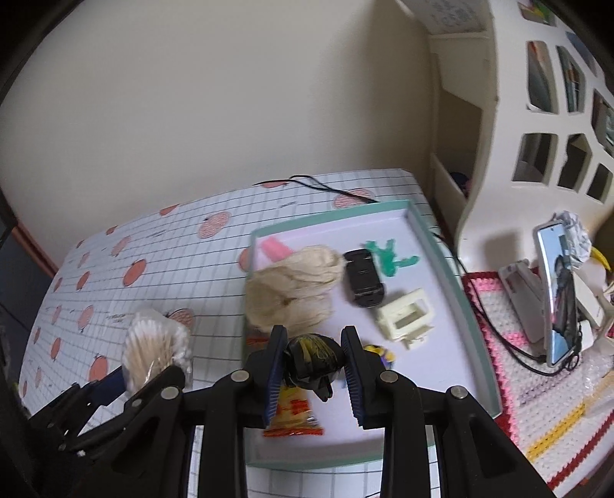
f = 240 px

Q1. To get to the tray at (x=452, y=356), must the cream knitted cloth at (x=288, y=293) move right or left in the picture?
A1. right

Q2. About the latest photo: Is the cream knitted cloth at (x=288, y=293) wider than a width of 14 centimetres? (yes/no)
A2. no

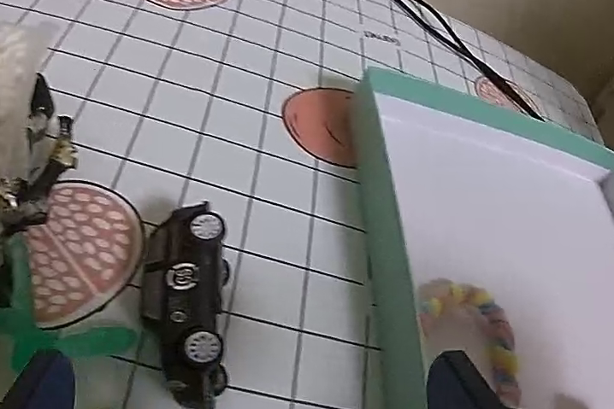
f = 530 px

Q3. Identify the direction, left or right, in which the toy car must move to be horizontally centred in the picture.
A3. right

